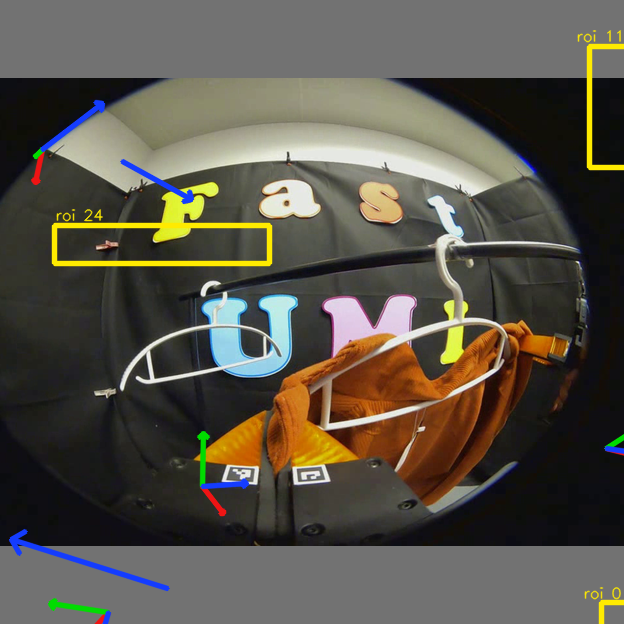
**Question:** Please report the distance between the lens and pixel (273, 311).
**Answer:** Depth: 66.7cm.

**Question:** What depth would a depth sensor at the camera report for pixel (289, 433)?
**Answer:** Looks like 9.2cm.

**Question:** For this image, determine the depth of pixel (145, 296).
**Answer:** Roughly 61.8cm.

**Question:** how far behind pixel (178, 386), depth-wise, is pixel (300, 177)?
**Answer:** Something like 10.3cm.

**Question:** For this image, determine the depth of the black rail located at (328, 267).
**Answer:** Roughly 23.9cm.

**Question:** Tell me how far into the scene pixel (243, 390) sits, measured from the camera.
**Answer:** Close to 63.6cm.

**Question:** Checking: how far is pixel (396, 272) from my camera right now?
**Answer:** It's 71.1cm away.

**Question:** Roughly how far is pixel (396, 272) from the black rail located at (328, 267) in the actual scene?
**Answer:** Close to 56.6cm.

